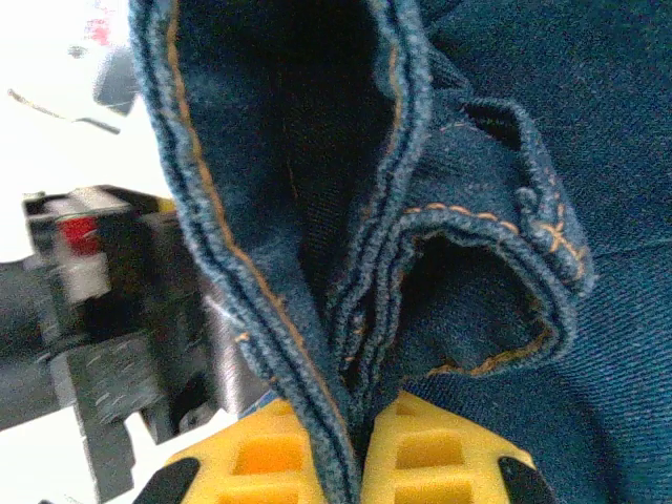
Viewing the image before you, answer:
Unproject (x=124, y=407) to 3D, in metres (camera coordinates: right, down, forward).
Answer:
(-0.049, 0.035, 0.094)

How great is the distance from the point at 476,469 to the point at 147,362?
7.7 centimetres

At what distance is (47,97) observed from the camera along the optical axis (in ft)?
0.32

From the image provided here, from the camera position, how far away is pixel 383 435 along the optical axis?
0.233 ft

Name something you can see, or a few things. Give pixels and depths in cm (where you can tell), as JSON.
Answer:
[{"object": "denim skirt", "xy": [588, 126]}, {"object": "grey-black hardware", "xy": [105, 347], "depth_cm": 9.0}]

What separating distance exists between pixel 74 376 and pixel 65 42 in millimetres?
77

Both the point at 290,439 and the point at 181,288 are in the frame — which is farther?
the point at 181,288

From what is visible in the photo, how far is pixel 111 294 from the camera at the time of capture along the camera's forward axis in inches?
3.90

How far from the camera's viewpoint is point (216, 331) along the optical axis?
0.11 meters

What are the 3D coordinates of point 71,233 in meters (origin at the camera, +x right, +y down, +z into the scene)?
(-0.062, -0.005, 0.095)

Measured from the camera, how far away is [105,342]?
9.0 centimetres

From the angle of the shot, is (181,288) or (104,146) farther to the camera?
(104,146)

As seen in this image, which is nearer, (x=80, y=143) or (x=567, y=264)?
(x=567, y=264)

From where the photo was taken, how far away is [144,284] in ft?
0.34

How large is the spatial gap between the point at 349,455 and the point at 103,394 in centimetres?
6.0

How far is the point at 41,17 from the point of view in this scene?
0.306ft

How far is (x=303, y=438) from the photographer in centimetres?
7.0

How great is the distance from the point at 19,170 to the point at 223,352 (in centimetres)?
25.7
